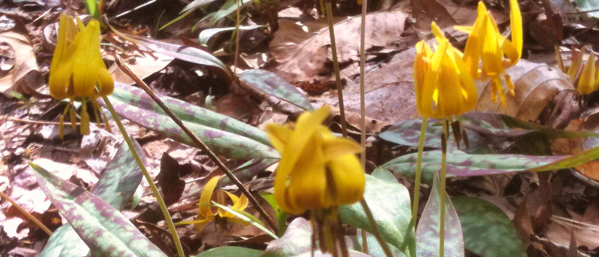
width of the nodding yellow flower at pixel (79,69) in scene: 0.025 m
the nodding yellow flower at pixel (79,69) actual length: 0.052 m
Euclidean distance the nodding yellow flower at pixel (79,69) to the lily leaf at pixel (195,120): 0.096 m
